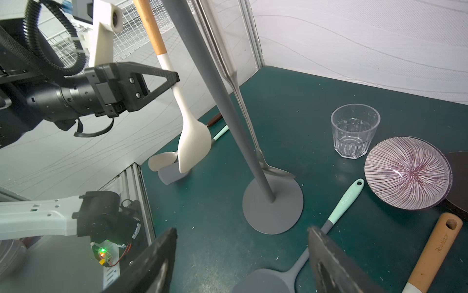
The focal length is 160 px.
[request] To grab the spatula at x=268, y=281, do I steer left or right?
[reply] right
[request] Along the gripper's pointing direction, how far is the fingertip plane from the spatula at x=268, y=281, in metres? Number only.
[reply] 0.097
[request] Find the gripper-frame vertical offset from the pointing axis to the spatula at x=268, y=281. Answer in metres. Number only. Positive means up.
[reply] -0.247
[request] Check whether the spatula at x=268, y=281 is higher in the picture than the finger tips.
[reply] no
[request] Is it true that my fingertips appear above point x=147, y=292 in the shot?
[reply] yes
